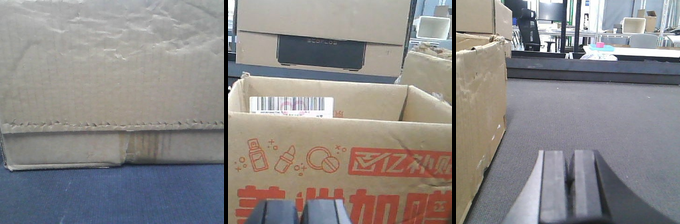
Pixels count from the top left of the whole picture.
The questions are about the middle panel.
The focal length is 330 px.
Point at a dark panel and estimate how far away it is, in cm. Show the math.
Position in the image: (321, 53)
Edge pixels: (277, 49), (364, 56)
Apparent size = √((364 - 277)² + (56 - 49)²) = 87 px
True size ≈ 23.4 cm
Depth = focal length · true size / apparent size = 330 · 23.4 / 87 = 88.8 cm
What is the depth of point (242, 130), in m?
0.24
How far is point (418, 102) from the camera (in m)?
0.38
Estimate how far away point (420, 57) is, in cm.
41.0
